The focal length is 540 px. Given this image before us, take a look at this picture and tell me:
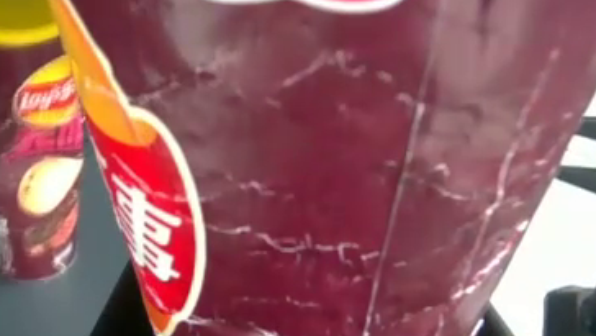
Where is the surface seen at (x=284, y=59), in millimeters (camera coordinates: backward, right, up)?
(-39, -1, 8)

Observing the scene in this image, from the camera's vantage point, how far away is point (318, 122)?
0.127ft

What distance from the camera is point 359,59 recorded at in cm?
3.8

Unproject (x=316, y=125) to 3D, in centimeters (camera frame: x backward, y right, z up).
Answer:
(-3.9, 0.1, 0.3)

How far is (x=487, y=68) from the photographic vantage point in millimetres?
39

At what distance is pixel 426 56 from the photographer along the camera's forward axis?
0.127 feet

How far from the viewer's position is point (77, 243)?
379 mm

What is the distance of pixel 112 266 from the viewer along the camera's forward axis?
0.39 m

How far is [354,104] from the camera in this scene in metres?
0.04

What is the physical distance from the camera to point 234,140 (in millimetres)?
42

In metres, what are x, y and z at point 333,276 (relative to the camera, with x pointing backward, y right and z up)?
(-0.048, 0.003, -0.010)

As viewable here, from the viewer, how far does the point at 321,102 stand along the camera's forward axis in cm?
3.8
